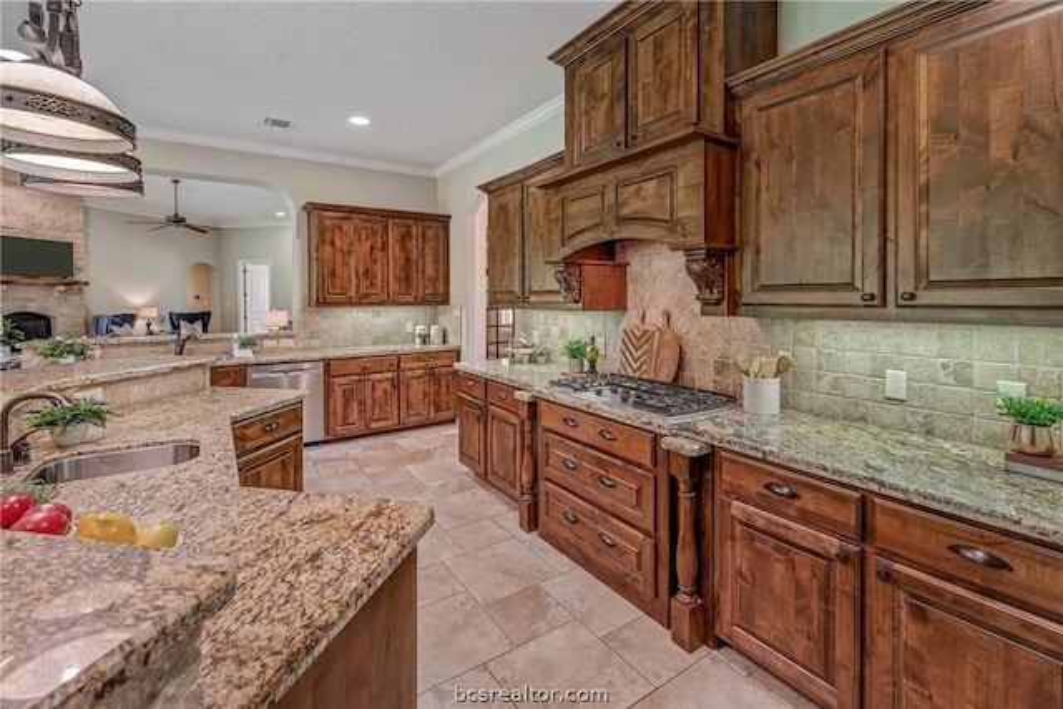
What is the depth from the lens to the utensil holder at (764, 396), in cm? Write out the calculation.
Opposite edges: (742, 396), (781, 396)
Real size parallel to the image plane ≈ 17.5 cm
Apparent size = 781 - 742 = 39 px
Focal length ≈ 530 px
Distance from the camera = focal length * real size / apparent size = 530 * 17.5 / 39 = 237.8 cm
